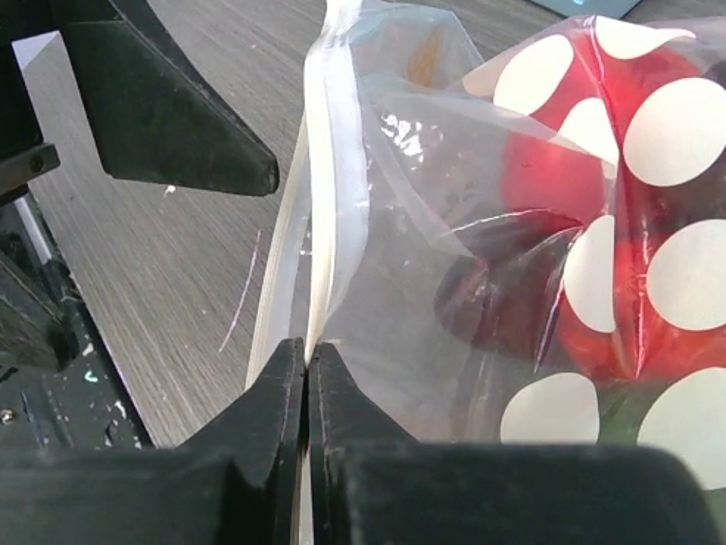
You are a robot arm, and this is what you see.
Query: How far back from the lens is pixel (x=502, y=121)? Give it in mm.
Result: 190 mm.
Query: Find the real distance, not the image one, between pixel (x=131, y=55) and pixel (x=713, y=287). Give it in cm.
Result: 17.8 cm.
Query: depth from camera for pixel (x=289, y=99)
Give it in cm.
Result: 39.5 cm.
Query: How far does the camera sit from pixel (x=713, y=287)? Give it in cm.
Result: 15.7 cm.
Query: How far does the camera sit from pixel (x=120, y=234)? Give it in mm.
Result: 407 mm.
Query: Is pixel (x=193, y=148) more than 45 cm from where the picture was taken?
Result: Nope.
